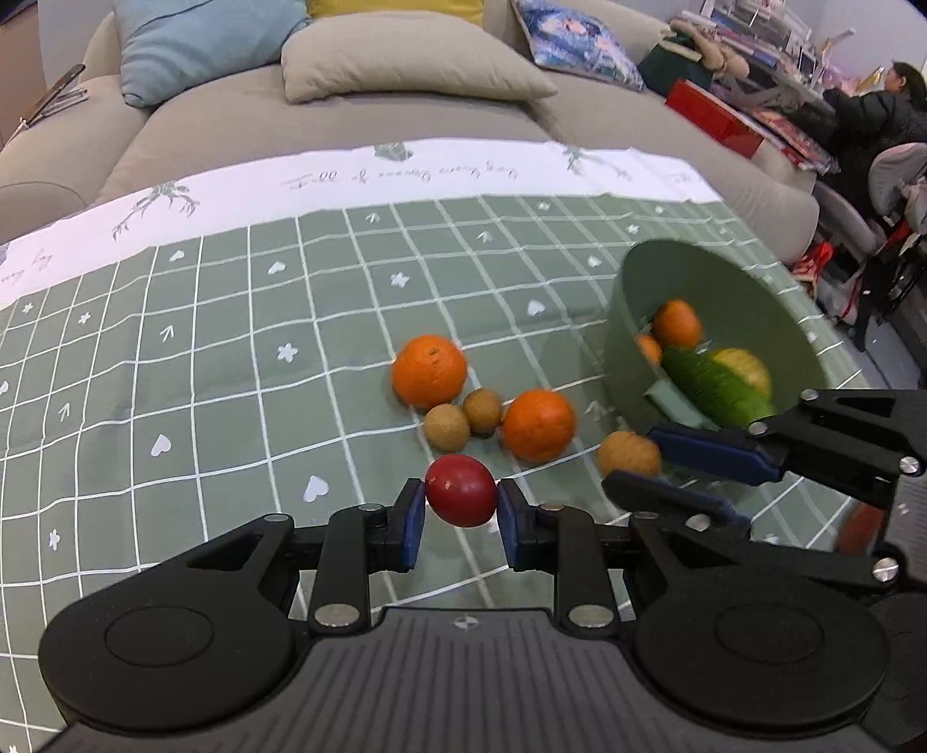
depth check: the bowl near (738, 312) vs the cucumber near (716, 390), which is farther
bowl
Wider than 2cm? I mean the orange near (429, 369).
Yes
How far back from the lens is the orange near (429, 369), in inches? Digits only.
9.8
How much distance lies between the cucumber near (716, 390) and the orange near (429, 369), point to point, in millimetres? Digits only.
166
